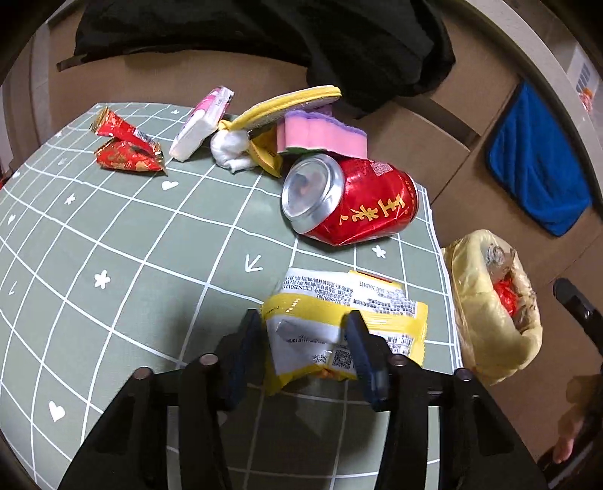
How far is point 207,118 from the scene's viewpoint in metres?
0.17

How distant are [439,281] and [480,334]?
0.11 metres

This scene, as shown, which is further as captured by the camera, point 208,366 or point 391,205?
point 391,205

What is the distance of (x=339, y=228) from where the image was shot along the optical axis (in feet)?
0.51

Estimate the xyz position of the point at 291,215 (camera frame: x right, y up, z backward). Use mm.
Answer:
(-8, 29, -167)

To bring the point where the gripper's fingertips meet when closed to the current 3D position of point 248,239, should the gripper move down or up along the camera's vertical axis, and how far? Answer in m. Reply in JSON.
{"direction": "up", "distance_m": 0.046}

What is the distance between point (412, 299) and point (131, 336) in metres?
0.20

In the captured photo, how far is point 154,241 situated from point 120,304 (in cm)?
5.1

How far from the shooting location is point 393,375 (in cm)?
6.9

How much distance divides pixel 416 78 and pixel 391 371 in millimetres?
263

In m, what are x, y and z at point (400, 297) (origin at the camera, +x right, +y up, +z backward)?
(0.056, -0.024, -0.123)

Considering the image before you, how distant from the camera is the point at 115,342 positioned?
9.3cm

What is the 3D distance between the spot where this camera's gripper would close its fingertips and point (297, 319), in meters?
0.02

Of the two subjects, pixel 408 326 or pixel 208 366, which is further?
pixel 408 326

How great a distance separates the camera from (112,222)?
13.3 centimetres

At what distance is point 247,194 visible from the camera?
0.616ft

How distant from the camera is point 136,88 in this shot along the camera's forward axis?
0.770ft

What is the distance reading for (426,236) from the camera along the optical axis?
0.23 meters

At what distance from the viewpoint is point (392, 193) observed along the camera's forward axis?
0.17 meters

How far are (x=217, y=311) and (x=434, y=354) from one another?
16.3cm

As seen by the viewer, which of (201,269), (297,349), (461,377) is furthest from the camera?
(201,269)

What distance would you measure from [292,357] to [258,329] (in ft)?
0.07

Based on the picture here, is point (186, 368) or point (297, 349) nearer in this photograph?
point (186, 368)

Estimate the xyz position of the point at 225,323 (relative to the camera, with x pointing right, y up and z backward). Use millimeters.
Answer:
(-44, -39, -124)

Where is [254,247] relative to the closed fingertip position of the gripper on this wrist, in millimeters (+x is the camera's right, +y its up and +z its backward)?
(-33, 40, -29)

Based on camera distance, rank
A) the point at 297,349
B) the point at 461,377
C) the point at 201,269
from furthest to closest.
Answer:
1. the point at 201,269
2. the point at 297,349
3. the point at 461,377

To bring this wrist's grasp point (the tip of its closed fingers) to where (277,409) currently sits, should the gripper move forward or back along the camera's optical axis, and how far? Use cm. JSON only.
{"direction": "back", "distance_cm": 2.7}
